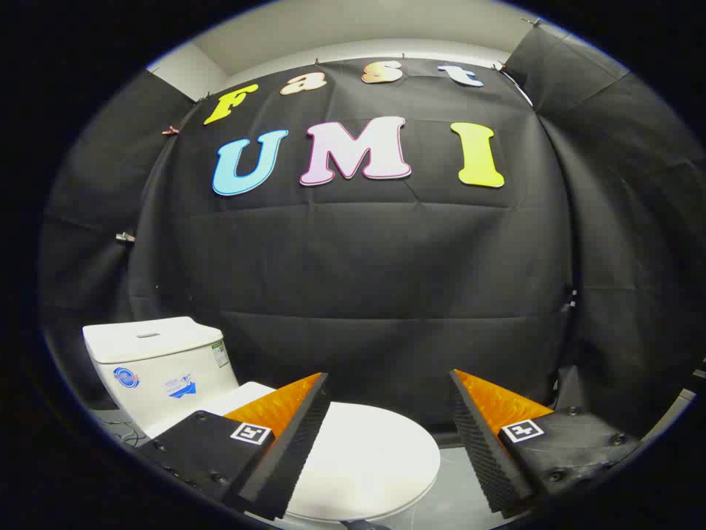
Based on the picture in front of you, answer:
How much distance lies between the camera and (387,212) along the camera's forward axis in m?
0.660

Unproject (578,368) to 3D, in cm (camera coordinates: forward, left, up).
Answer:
(44.9, -76.3, -42.5)

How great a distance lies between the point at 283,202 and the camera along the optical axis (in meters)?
0.710

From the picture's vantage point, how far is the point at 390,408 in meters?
0.668

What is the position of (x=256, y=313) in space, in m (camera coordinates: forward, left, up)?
(0.733, 0.329, -0.180)

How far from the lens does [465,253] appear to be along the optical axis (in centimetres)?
62.0

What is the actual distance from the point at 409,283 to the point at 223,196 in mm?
740

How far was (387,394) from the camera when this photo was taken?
2.187 feet

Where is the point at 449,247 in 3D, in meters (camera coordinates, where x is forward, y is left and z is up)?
(0.630, -0.271, 0.057)

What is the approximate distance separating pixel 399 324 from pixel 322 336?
0.792 ft

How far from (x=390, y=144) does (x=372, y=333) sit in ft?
2.212

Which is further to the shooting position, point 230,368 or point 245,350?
point 245,350

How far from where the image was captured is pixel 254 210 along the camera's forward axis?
724 mm

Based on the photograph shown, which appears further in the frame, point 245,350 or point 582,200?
point 245,350

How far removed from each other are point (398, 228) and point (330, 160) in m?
0.340

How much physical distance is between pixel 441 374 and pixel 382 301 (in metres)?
0.336

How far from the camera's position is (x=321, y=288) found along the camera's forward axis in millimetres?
699

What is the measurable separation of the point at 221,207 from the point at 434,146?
0.769 metres

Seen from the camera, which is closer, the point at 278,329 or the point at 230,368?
the point at 230,368

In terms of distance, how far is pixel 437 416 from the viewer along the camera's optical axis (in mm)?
641

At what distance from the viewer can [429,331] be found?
0.646 m
